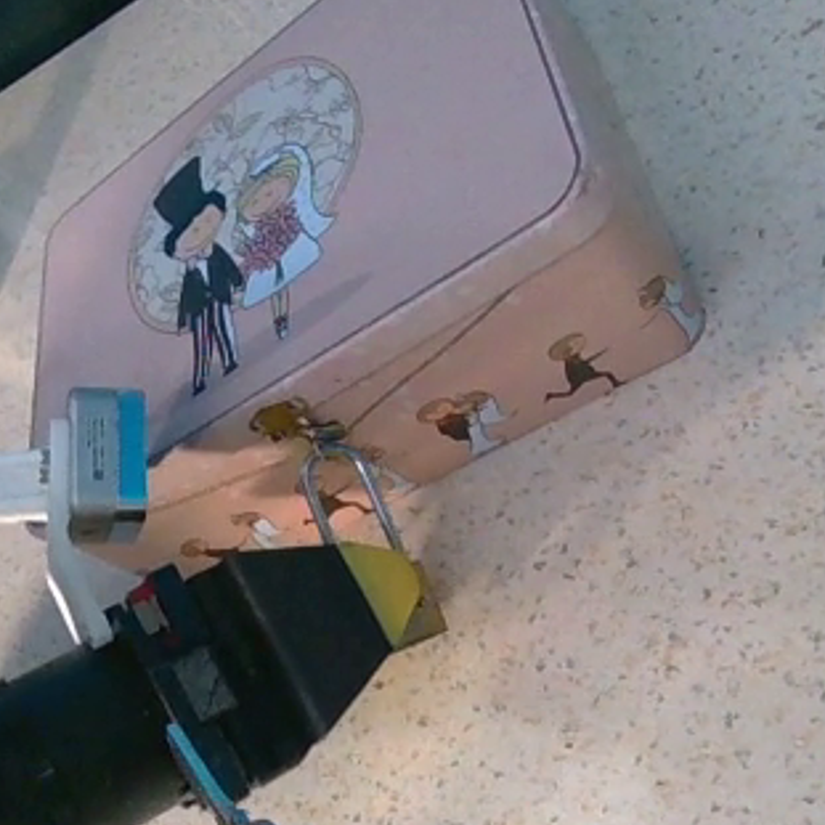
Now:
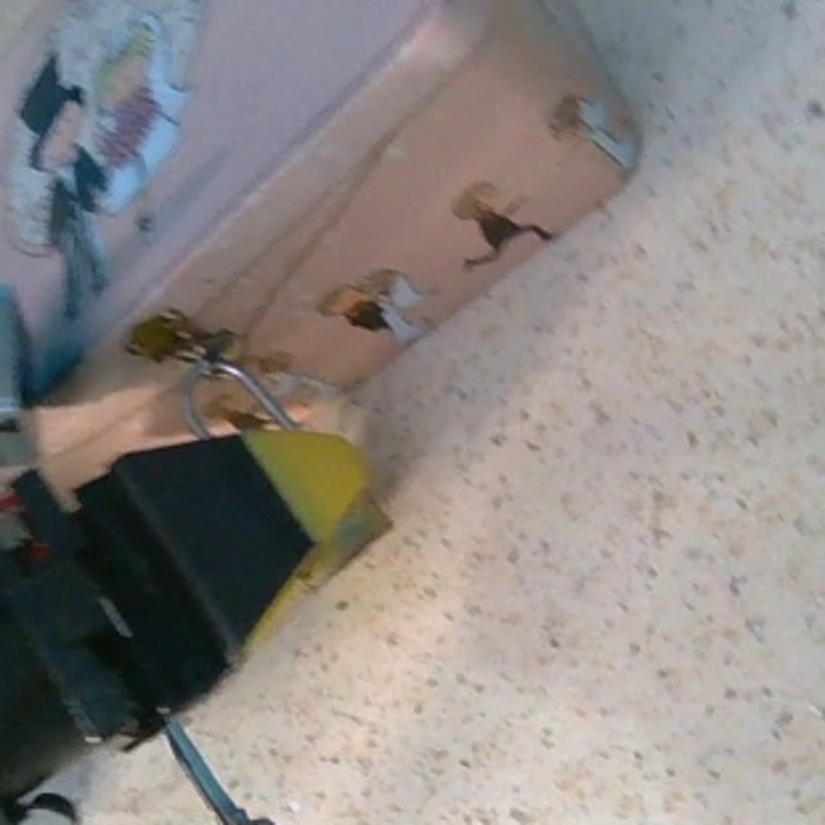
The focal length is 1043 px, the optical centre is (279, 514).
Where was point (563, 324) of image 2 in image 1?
[607, 479]
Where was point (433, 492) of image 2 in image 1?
[475, 601]
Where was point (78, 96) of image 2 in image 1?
[218, 201]
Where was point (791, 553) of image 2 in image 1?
[779, 700]
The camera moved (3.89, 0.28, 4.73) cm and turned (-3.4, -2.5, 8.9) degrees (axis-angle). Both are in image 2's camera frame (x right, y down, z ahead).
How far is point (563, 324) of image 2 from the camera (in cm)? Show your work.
Match in image 1: (607, 479)
Lens distortion: small
With the camera's turn undone = (607, 479) rotated by (3.4, 2.5, -8.9) degrees = (645, 361)
Parallax in x = 645 - 563 = 82 px
Pixels from centre = 645 - 279 = 366 px
Depth = (focal length × move right - pixels from centre × move ahead) / parallax = (1043 × 3.89 - 366 × 4.73) / 82 = (4057.27 - 1731.18) / 82 = 2326.09 / 82 = 28.4 cm
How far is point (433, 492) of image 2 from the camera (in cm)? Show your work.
Match in image 1: (475, 601)
Lens distortion: small
With the camera's turn undone = (475, 601) rotated by (3.4, 2.5, -8.9) degrees = (528, 505)
Parallax in x = 528 - 433 = 95 px
Pixels from centre = 528 - 279 = 249 px
Depth = (focal length × move right - pixels from centre × move ahead) / parallax = (1043 × 3.89 - 249 × 4.73) / 95 = (4057.27 - 1177.77) / 95 = 2879.5 / 95 = 30.3 cm
